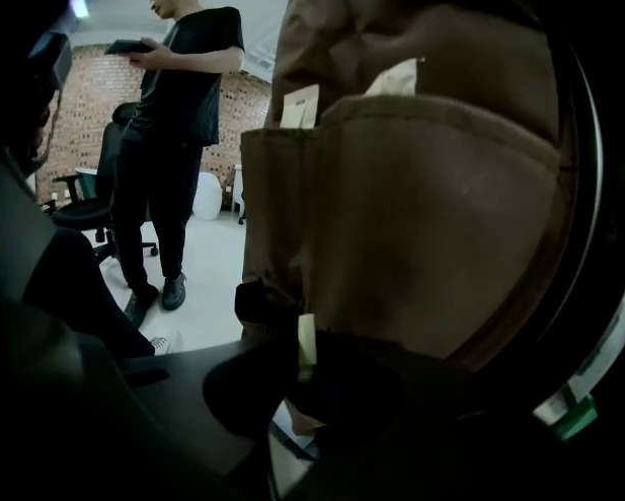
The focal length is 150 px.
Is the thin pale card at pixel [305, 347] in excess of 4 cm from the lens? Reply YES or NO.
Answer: YES
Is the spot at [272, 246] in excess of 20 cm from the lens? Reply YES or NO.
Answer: NO
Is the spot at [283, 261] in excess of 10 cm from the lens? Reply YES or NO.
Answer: YES
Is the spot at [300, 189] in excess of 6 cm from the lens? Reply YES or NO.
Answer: YES
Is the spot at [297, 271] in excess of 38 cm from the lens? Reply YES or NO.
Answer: NO
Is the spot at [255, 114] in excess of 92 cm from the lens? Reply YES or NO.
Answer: YES
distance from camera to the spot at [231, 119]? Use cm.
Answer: roughly 196.7 cm
